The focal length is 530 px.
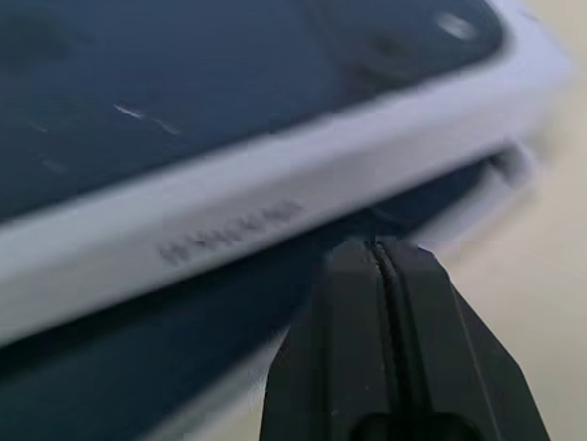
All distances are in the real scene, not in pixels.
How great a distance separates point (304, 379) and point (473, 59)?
92 millimetres

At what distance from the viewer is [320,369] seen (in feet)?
0.21

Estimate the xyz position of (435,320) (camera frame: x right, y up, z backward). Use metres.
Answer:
(0.019, -0.013, -0.068)

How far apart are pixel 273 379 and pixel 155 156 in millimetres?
55

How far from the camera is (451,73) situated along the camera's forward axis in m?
0.12

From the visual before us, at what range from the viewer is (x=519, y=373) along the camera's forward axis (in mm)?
64

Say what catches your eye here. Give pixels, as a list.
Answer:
- uncovered phone (108,413)

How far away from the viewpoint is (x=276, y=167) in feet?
0.34

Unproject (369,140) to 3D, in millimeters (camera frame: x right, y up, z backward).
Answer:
(16, 17, -110)

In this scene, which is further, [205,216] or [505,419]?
[205,216]

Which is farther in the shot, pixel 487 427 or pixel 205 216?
pixel 205 216

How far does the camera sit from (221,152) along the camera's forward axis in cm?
10.4

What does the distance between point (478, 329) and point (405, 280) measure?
12mm

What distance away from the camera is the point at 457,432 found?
5.8 cm

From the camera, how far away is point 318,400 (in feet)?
0.20

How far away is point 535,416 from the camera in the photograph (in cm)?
6.0
